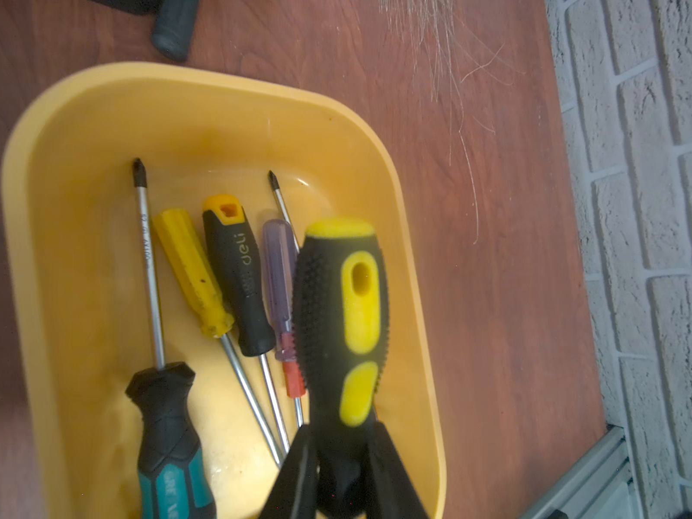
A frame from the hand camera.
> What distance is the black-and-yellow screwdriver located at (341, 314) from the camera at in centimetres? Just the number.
5.7
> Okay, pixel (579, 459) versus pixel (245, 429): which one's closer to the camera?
pixel (245, 429)
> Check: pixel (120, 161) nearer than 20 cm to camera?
Yes
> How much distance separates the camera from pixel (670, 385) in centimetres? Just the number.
40.1
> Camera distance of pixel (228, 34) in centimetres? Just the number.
19.9
